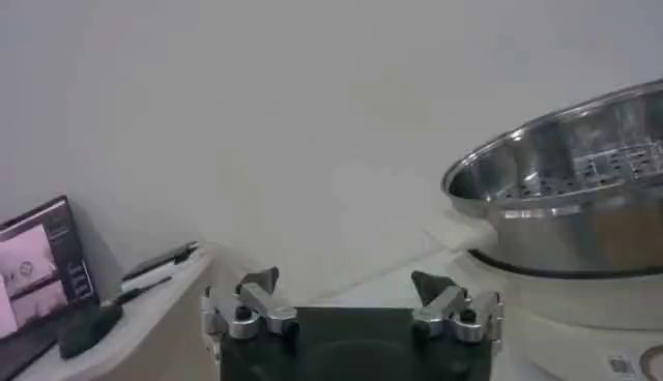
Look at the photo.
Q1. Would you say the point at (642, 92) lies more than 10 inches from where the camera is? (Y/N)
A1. Y

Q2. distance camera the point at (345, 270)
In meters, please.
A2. 0.756 meters or so.

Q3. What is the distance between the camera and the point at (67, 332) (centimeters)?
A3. Somewhere near 50.1 centimeters.

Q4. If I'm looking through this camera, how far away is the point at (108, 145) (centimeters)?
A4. The camera is 73.8 centimeters from the point at (108, 145).

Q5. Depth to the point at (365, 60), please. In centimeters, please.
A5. Roughly 66.3 centimeters.

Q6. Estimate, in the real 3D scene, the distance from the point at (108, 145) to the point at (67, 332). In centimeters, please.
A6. approx 40.0 centimeters

